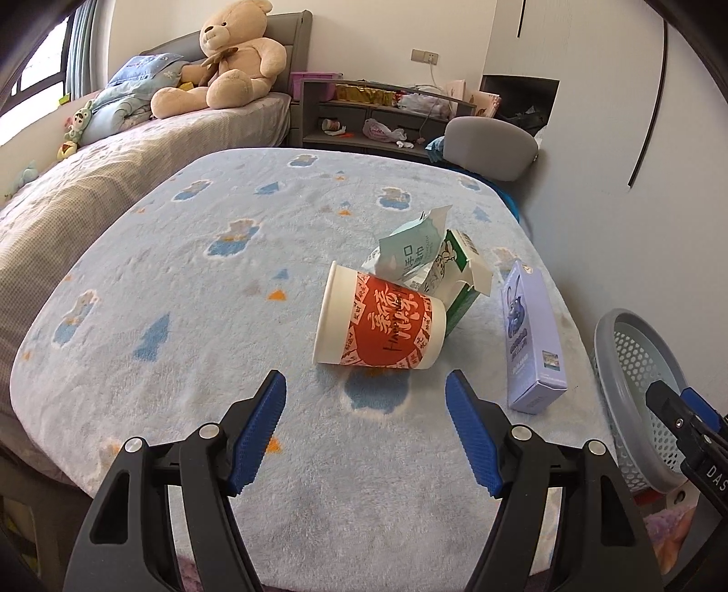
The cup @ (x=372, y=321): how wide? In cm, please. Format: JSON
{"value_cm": 5.6}
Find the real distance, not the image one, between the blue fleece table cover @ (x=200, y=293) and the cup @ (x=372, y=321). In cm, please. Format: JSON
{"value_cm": 17.9}
